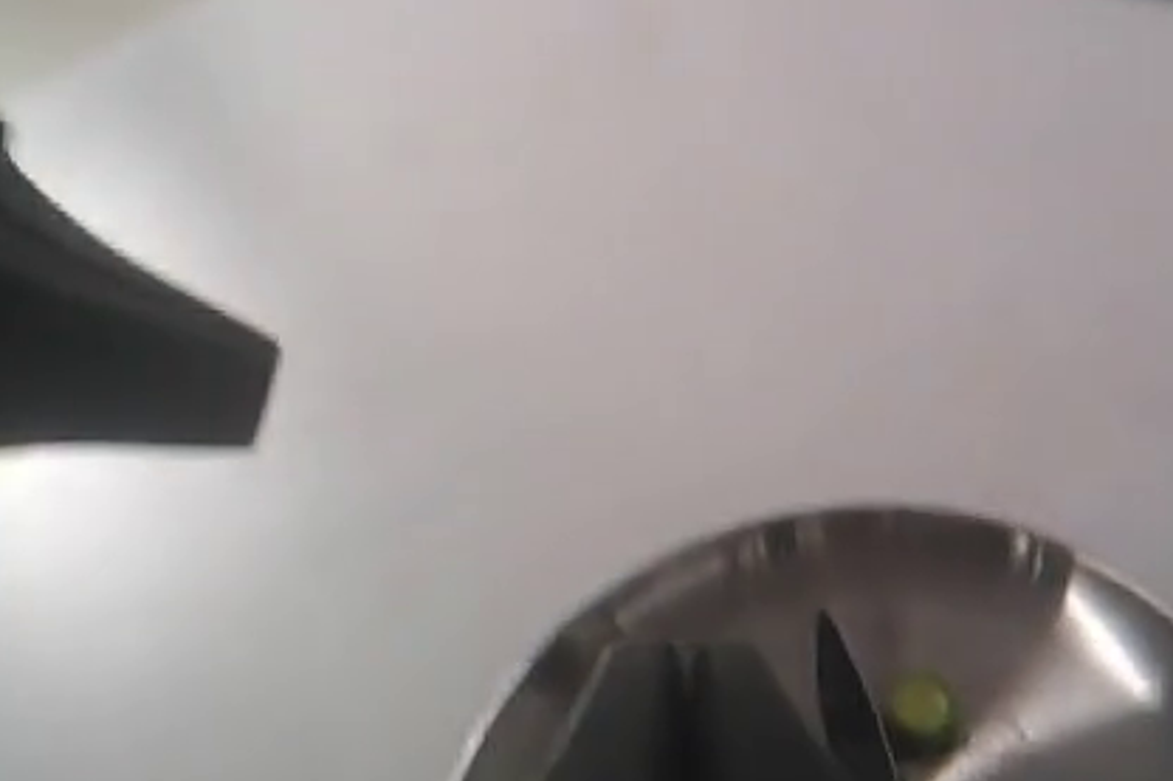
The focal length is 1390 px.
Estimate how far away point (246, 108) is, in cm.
95.8
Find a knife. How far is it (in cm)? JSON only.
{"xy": [850, 720], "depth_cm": 44.3}
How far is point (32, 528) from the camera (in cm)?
63.7
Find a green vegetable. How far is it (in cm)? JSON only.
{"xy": [920, 706], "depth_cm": 45.2}
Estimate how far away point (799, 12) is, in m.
0.916
